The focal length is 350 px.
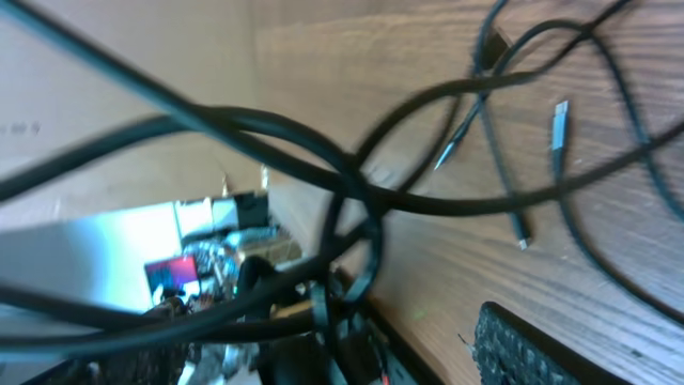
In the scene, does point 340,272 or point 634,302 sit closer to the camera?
point 634,302

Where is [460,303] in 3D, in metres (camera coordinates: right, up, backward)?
(0.114, -0.106, -0.326)

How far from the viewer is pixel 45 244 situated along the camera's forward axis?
3051 millimetres

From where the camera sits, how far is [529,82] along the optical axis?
0.23 metres

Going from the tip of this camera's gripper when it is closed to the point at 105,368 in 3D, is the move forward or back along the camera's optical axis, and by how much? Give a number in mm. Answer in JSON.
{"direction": "back", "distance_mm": 33}

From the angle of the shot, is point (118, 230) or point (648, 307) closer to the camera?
point (648, 307)

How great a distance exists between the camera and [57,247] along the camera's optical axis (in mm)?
3097

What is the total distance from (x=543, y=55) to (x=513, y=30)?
0.03m

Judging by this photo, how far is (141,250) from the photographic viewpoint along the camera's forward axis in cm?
339.9

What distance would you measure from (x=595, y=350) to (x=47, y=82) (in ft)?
2.85

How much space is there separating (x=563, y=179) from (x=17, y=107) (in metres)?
0.85

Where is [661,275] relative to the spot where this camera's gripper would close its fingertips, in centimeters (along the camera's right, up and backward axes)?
(17.1, -1.0, -8.8)

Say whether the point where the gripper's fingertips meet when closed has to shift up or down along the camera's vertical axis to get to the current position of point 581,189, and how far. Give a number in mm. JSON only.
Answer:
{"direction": "up", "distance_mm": 35}

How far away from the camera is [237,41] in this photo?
766 millimetres

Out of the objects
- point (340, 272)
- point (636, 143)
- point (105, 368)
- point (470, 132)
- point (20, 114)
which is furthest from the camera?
point (20, 114)

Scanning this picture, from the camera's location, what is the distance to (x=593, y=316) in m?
0.22

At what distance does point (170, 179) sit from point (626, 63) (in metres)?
0.81

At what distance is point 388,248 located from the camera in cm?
42.3

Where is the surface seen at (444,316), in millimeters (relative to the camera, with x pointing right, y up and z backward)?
(106, -127, -350)

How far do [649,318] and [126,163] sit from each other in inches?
33.10

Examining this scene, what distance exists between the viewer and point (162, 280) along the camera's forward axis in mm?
2506

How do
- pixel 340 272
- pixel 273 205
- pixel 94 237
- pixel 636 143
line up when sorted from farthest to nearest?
1. pixel 94 237
2. pixel 273 205
3. pixel 340 272
4. pixel 636 143

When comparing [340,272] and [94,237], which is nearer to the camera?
[340,272]

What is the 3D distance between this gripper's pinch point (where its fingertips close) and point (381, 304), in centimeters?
39.1

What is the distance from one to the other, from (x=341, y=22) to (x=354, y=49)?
0.153ft

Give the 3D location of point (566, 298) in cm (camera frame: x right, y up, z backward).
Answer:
(15.3, -7.3, -23.1)

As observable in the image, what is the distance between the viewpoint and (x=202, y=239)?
11.539 ft
